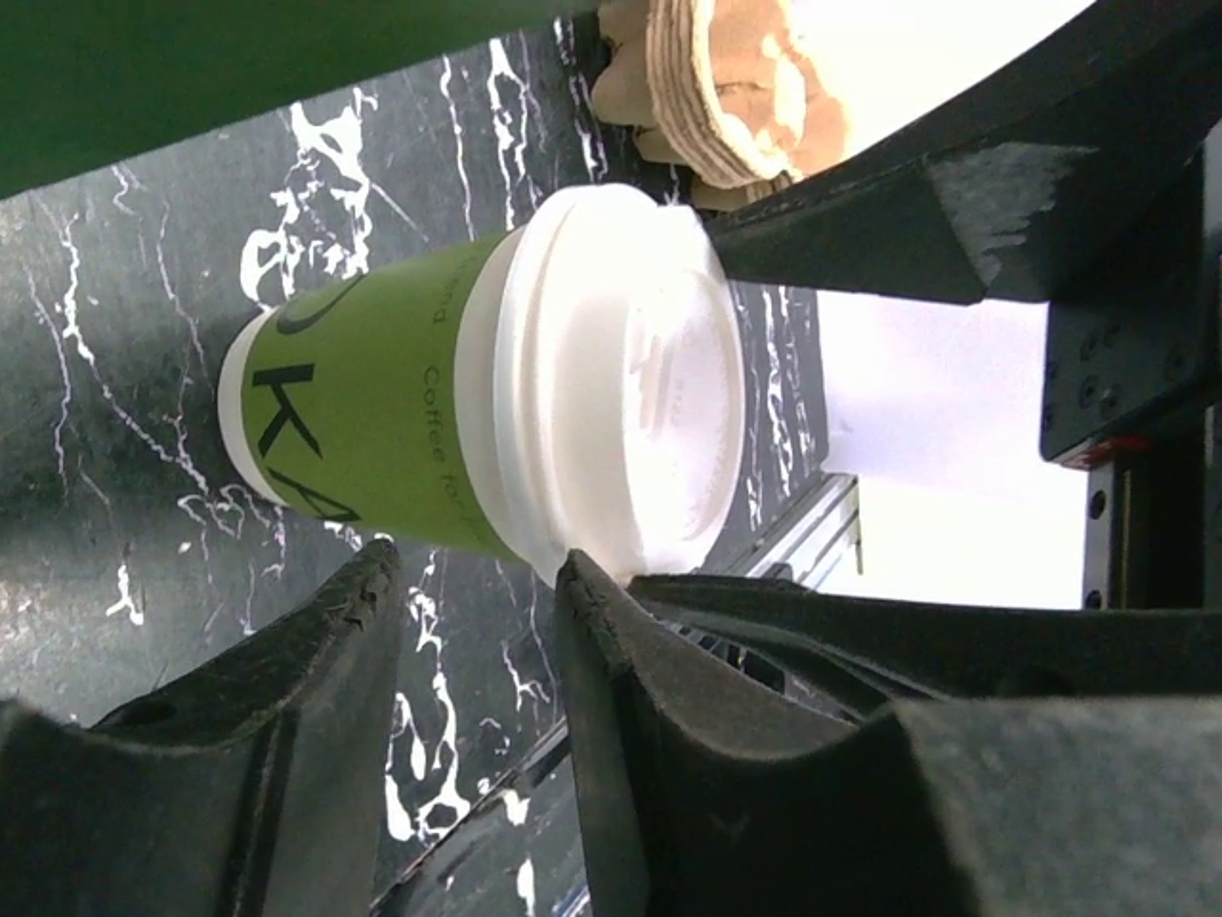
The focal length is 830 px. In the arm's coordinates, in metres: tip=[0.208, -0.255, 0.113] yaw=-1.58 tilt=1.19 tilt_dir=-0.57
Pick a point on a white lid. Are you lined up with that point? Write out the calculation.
White lid: at (619, 371)
Where the gripper would land if it went straight down: (475, 564)
Gap right in the picture: about 0.007 m
Gap up in the picture: about 0.033 m
Picture right, in the arm's axes = (cos(yaw), sin(yaw)) = (cos(-1.58), sin(-1.58)) = (-0.009, -1.000)
Picture up, in the arm's axes = (-sin(yaw), cos(yaw)) = (1.000, -0.009)
Move = gap right * picture right + gap up * picture up = 0.007 * (-0.009, -1.000) + 0.033 * (1.000, -0.009) = (0.033, -0.007) m
Goal = tip + move = (0.208, -0.255) + (0.033, -0.007) = (0.241, -0.262) m
Length of the move = sqrt(0.033^2 + (-0.007)^2) = 0.034 m
Lined up (within 0.02 m)? 0.034 >= 0.02, so no
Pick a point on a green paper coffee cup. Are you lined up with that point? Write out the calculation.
Green paper coffee cup: at (484, 400)
Where the gripper would land if it went straight down: (475, 564)
Gap right in the picture: about 0.000 m
Gap up in the picture: about 0.029 m
Picture right, in the arm's axes = (cos(yaw), sin(yaw)) = (cos(-1.58), sin(-1.58)) = (-0.009, -1.000)
Picture up, in the arm's axes = (-sin(yaw), cos(yaw)) = (1.000, -0.009)
Move = gap right * picture right + gap up * picture up = 0.000 * (-0.009, -1.000) + 0.029 * (1.000, -0.009) = (0.029, 0.000) m
Goal = tip + move = (0.208, -0.255) + (0.029, 0.000) = (0.237, -0.255) m
Length of the move = sqrt(0.029^2 + 0.000^2) = 0.029 m
Lined up (within 0.02 m)? 0.029 >= 0.02, so no
